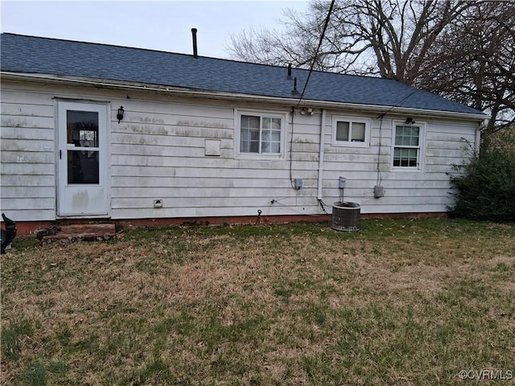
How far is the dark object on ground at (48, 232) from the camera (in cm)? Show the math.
Opposite edges: (35, 237), (61, 228)
Real span ≈ 41.1 cm
Span in the image = √((61 - 35)² + (237 - 228)²) = 28 px
Focal length ≈ 330 px
Depth = focal length · real span / span in the image = 330 · 41.1 / 28 = 484.4 cm
